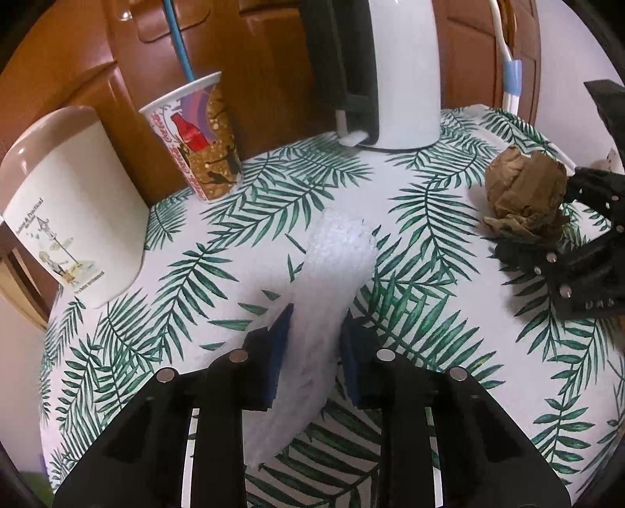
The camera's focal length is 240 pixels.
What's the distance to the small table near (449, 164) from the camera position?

21.3 cm.

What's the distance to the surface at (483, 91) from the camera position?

36.0 cm.

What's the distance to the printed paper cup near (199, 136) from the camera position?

18.1 cm.

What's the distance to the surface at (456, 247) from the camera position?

14.7 cm.

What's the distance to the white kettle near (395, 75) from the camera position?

17.6 cm.

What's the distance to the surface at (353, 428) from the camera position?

9.1 cm.

